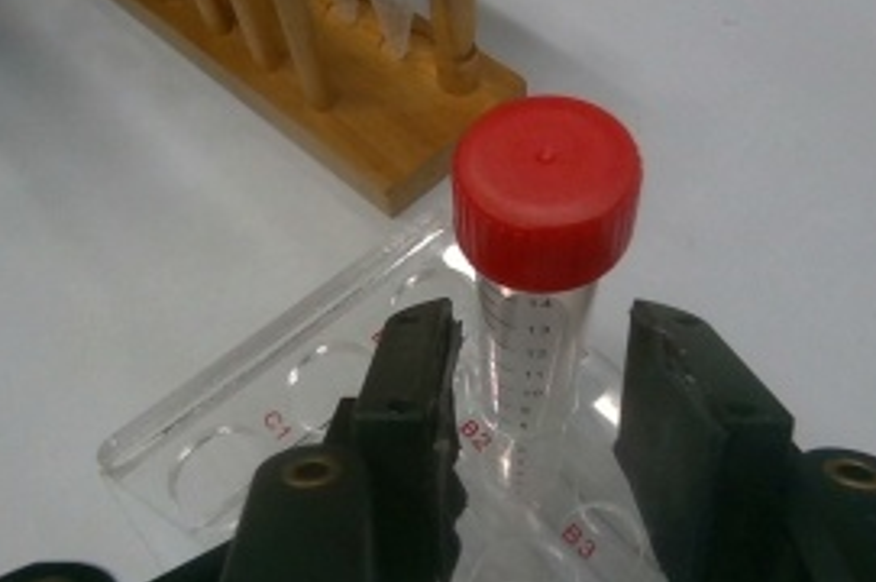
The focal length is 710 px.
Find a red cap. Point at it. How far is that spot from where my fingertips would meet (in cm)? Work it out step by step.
Where the fingertips would meet: pixel (526, 363), depth: about 11.2 cm
Red cap: pixel (544, 156), depth: about 7.6 cm
Forward = object depth - fingertip depth = 7.6 - 11.2 = -3.6 cm
Right of the fingertips: about -0.1 cm
Down from the fingertips: about -2.4 cm
Total distance = sqrt(forward^2 + right^2 + down^2) = sqrt((-3.6)^2 + (-0.1)^2 + (-2.4)^2) = 4.3 cm
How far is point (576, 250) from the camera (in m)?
0.074
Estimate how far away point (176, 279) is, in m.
0.223
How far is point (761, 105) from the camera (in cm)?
25.6
